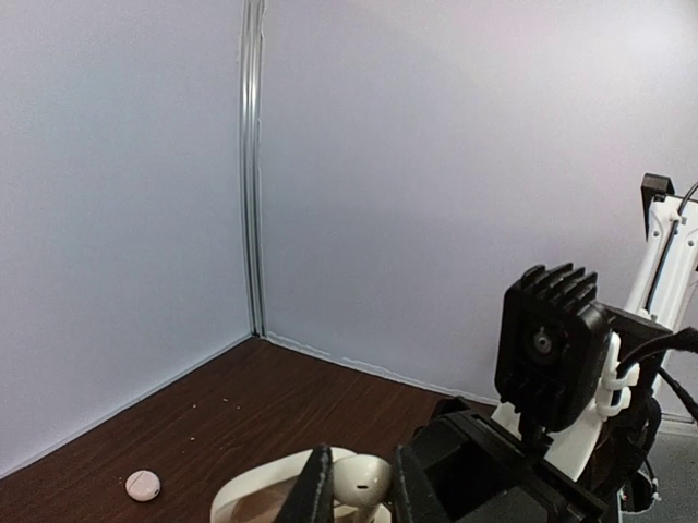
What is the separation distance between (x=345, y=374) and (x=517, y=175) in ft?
1.61

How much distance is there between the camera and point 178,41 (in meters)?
0.56

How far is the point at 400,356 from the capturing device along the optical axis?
74.7 centimetres

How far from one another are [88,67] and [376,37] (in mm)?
515

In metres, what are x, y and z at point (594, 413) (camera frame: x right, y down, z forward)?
(0.092, 0.055, 0.115)

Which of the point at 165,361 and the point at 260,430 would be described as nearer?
the point at 260,430

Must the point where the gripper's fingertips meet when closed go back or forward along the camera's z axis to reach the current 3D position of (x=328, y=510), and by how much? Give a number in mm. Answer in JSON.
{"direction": "back", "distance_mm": 22}

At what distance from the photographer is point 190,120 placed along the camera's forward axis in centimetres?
63.3

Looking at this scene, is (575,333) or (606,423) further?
(606,423)

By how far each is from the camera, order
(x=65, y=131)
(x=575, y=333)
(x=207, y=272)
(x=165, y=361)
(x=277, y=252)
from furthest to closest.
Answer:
1. (x=277, y=252)
2. (x=207, y=272)
3. (x=165, y=361)
4. (x=65, y=131)
5. (x=575, y=333)

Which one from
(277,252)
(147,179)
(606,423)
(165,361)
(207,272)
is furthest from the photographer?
(277,252)

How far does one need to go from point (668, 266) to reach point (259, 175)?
2.554 feet

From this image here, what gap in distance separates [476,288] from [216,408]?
1.677ft

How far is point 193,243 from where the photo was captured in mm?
697

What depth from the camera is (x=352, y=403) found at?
62.0 centimetres

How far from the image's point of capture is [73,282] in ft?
1.54

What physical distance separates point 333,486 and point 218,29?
33.38 inches

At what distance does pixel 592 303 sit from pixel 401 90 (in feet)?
2.02

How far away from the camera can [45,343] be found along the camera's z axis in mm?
425

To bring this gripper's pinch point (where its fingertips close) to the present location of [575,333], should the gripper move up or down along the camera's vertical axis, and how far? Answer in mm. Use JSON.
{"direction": "up", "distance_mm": 35}

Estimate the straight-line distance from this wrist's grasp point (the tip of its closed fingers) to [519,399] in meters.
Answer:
0.06

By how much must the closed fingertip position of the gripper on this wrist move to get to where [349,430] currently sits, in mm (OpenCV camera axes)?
(-15, 200, 456)

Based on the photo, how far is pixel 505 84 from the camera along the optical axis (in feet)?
1.73

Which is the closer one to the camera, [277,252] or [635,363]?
[635,363]

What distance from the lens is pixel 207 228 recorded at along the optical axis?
727 millimetres

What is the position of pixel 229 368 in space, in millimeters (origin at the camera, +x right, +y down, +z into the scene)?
(-266, 199, 712)

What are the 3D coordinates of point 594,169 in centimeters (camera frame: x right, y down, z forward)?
(38.3, -16.7, 49.5)
